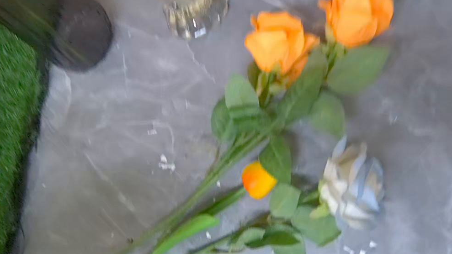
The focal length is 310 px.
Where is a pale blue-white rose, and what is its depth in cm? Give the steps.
Location: (350, 187)
Edges: (323, 175), (384, 194)
Span in pixels = √((384 - 323)² + (194 - 175)²) = 64 px
Real span ≈ 6.2 cm
Distance from the camera = focal length × real span / span in pixels = 310 × 6.2 / 64 = 30.0 cm
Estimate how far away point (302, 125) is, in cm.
35.4
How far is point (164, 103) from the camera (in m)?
0.412
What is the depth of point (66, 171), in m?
0.441
